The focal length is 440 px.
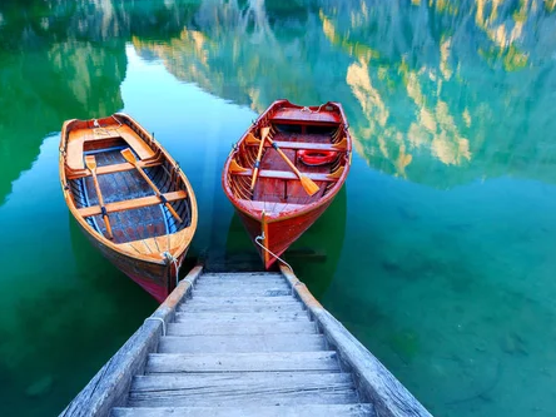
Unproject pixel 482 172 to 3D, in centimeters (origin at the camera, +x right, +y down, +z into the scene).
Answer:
(592, -106, 1319)

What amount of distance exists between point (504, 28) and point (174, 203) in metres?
38.4

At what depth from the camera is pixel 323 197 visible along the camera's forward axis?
8.01 meters

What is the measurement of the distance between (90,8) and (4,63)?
57.3 ft

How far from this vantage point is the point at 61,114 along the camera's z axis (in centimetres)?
1684

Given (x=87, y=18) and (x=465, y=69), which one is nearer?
(x=465, y=69)

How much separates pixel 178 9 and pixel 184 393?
40.8 meters

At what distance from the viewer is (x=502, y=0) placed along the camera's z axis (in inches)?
1779

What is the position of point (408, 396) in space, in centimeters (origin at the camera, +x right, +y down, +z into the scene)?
(79, 115, 274)

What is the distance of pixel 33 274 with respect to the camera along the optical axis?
8.22 m

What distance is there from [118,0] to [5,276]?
132 ft

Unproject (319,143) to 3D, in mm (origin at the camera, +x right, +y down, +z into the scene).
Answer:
(1109, -1749, 11827)

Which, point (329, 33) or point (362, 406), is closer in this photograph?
point (362, 406)

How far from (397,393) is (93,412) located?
1.81m

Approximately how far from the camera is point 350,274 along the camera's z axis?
28.6 ft

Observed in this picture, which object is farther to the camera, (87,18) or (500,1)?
(500,1)

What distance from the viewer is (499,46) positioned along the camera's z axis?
30131 millimetres

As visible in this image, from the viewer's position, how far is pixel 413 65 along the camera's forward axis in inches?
1031

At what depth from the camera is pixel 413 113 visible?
62.2 feet

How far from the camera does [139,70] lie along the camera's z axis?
23487 mm

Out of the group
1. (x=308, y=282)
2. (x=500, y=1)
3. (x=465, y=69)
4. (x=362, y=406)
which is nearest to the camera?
(x=362, y=406)

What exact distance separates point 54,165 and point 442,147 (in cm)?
1223

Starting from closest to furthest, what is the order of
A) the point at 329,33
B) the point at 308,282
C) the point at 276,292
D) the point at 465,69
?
the point at 276,292
the point at 308,282
the point at 465,69
the point at 329,33
